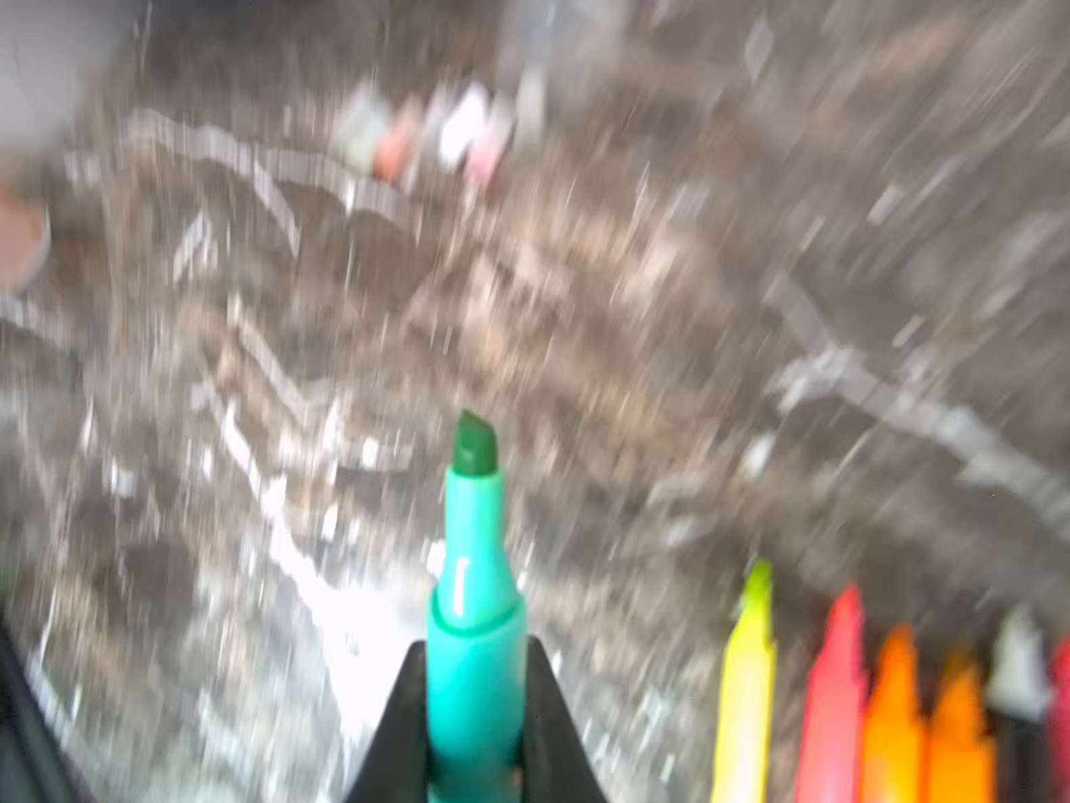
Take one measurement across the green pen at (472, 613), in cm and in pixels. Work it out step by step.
Physical size ≈ 1.6 cm
Edge pixels: (428, 613), (525, 613)
Size in pixels = 525 - 428 = 97 px
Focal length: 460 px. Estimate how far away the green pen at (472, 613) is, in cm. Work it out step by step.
Depth = focal length · physical size / size in pixels = 460 · 1.6 / 97 = 7.6 cm
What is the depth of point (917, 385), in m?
0.183
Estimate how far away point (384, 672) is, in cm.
21.4
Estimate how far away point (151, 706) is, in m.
0.245
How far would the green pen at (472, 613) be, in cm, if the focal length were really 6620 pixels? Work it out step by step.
Depth = focal length · physical size / size in pixels = 6620 · 1.6 / 97 = 109.2 cm
